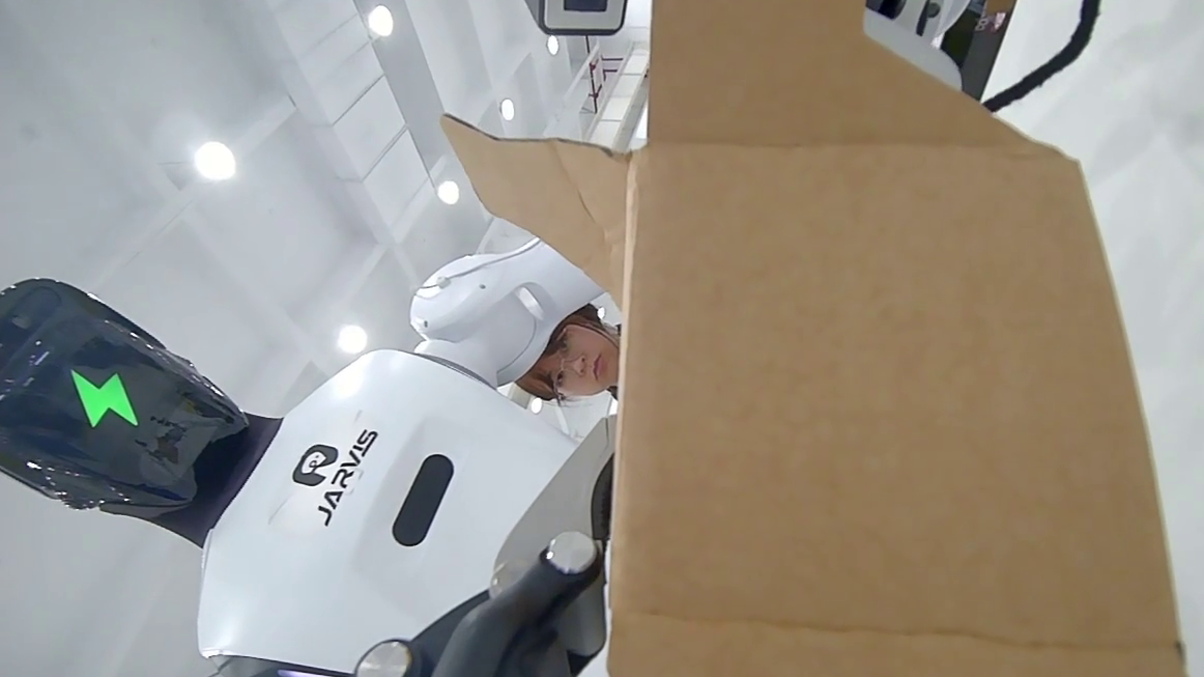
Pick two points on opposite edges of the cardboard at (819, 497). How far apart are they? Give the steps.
True span ≈ 7.0 cm
Opposite edges: (615, 547), (1141, 420)
Span in the image = √((1141 - 615)² + (547 - 420)²) = 541 px
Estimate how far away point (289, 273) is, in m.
4.212
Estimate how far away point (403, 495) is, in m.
0.350
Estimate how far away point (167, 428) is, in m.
0.394
